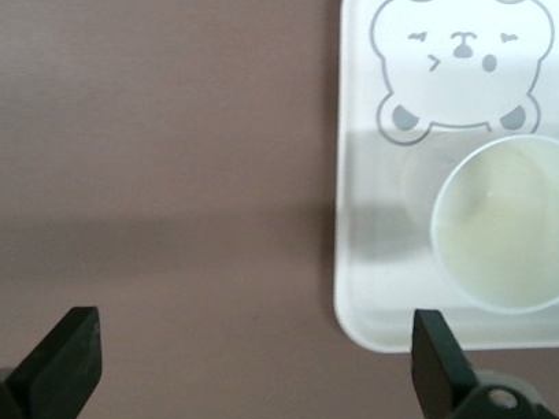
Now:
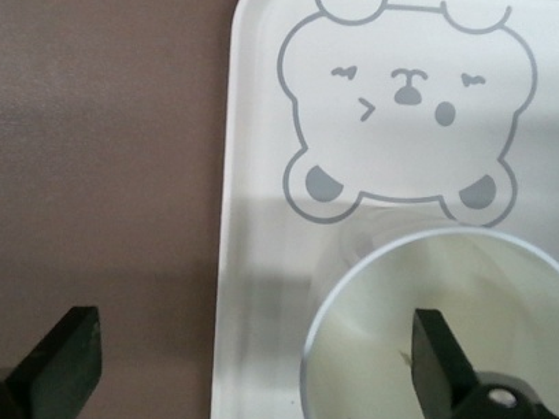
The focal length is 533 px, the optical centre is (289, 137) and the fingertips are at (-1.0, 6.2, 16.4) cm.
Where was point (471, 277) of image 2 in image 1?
[511, 177]
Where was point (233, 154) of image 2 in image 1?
[343, 100]
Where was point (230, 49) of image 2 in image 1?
[341, 25]
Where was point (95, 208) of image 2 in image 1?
[241, 146]
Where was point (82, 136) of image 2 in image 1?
[230, 93]
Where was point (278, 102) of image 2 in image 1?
[371, 60]
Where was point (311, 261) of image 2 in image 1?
[398, 174]
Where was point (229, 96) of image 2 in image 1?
[341, 58]
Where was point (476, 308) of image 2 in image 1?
[517, 196]
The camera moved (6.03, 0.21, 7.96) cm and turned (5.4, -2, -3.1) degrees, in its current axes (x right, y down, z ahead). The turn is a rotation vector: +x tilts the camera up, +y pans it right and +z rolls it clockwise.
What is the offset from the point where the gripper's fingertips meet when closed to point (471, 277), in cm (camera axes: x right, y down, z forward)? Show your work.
Match in image 1: (511, 177)
Lens distortion: small
Without the rotation = (511, 177) rotated by (-5.4, 2, 3.1) degrees = (532, 242)
Parallax in x = 532 - 471 = 61 px
Pixels from centre = 532 - 289 = 243 px
Depth = (focal length * move right - pixels from centre * move ahead) / parallax = (533 * 6.03 - 243 * 7.96) / 61 = (3213.99 - 1934.28) / 61 = 1279.71 / 61 = 21.0 cm
Right of the camera = (x - centre x) * depth / focal length = (471 - 289) * 21.0 / 533 = 7.2 cm
Down from the camera = (y - centre y) * depth / focal length = (277 - 137) * 21.0 / 533 = 5.5 cm
From the fingertips = (right, down, depth) - fingertips = (7.2, 5.5, 21.0) - (-1.0, 6.2, 16.4) = (8.2, -0.7, 4.6) cm
Would closing now pinch that exact spot? no
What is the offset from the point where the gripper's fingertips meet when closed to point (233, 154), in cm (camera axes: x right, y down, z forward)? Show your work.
Match in image 1: (343, 100)
Lens distortion: small
Without the rotation = (343, 100) rotated by (-5.4, 2, 3.1) degrees = (362, 154)
Parallax in x = 362 - 233 = 129 px
Pixels from centre = 362 - 289 = 73 px
Depth = (focal length * move right - pixels from centre * move ahead) / parallax = (533 * 6.03 - 73 * 7.96) / 129 = (3213.99 - 581.08) / 129 = 2632.91 / 129 = 20.4 cm
Right of the camera = (x - centre x) * depth / focal length = (233 - 289) * 20.4 / 533 = -2.1 cm
Down from the camera = (y - centre y) * depth / focal length = (154 - 137) * 20.4 / 533 = 0.7 cm
From the fingertips = (right, down, depth) - fingertips = (-2.1, 0.7, 20.4) - (-1.0, 6.2, 16.4) = (-1.1, -5.5, 4.0) cm
Would closing now pinch that exact spot? no
